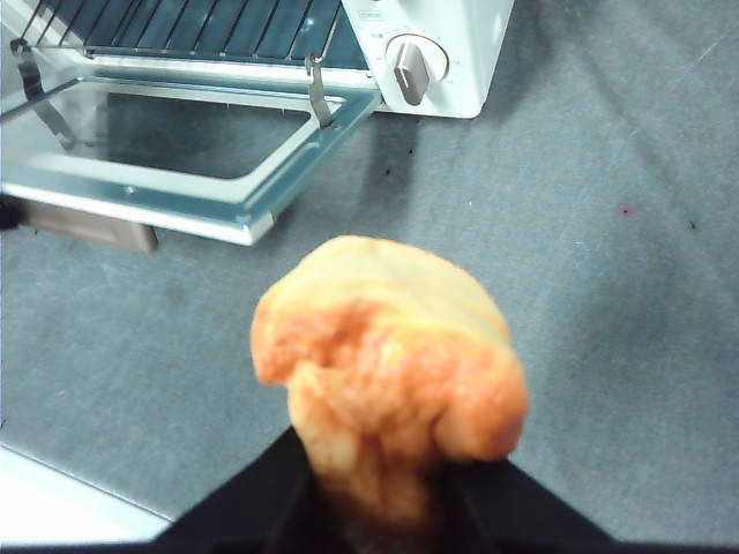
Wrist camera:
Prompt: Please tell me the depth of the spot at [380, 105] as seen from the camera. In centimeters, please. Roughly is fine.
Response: 35

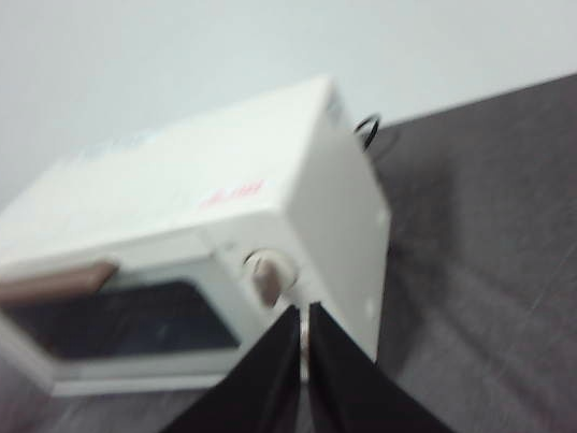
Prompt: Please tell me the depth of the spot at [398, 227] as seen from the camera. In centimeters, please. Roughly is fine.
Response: 55

